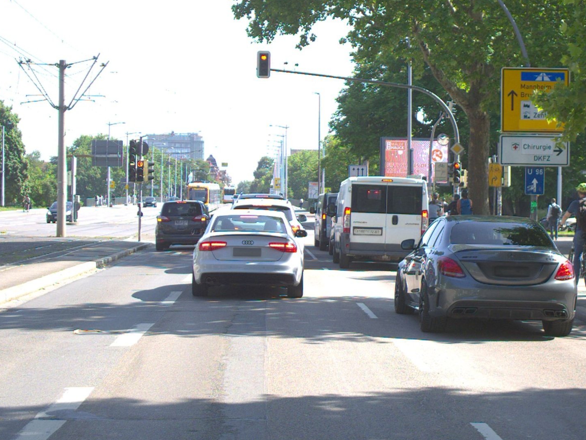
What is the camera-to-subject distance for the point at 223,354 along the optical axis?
1395 cm

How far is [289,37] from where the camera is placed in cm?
4917

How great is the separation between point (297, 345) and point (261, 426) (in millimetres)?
5390

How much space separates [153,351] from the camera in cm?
1414

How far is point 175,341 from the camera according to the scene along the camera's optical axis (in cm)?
1509

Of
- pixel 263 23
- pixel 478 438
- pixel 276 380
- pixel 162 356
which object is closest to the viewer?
pixel 478 438

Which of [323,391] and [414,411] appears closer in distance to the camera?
[414,411]

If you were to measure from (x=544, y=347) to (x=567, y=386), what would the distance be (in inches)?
134

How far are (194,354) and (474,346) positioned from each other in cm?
349

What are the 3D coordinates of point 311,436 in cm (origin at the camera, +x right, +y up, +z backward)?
(12, -141, -921)

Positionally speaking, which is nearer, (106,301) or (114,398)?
(114,398)

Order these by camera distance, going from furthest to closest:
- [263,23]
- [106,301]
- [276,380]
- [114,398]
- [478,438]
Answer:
[263,23] → [106,301] → [276,380] → [114,398] → [478,438]

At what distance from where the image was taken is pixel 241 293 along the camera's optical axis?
2343cm

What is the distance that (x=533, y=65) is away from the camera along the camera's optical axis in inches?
1717

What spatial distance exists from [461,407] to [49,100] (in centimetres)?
4846

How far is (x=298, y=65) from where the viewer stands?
178 feet

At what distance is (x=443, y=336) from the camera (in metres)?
16.6

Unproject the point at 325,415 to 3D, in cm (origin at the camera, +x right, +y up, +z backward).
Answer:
(23, -141, -1020)

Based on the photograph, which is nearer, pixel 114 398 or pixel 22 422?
pixel 22 422

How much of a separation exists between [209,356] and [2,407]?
3.61 m

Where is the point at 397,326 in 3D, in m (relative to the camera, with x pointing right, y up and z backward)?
(1.33, -1.35, -17.92)

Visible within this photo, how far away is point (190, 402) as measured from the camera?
1069 centimetres

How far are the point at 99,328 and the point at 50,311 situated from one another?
347cm
